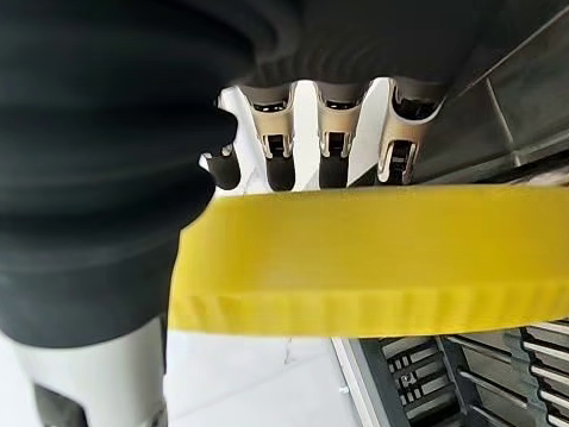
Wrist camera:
Q: is the camera less than 110 millimetres away from the spot at pixel x=529, y=382
(yes/no)
A: no
Q: Along the viewing direction, how far away is the spot at pixel x=419, y=296 in mm? Tell me briefly.
A: 122 millimetres from the camera.
Q: Is the spot at pixel x=170, y=345 further away from the camera than the spot at pixel x=555, y=251? (yes/no)
A: yes
Q: How far does the spot at pixel x=566, y=29 lie from the point of view of this shot in mm? Tell me briefly.
A: Roughly 138 millimetres from the viewpoint.
Q: Would you say the spot at pixel x=543, y=395 or the spot at pixel x=467, y=347 is farther from the camera? Answer in a sentence.
A: I'd go with the spot at pixel x=467, y=347.
Q: how far between the spot at pixel x=170, y=345 and the spot at pixel x=543, y=395
Report lengths in mm. Answer in a sentence.
A: I'd say 395 millimetres.
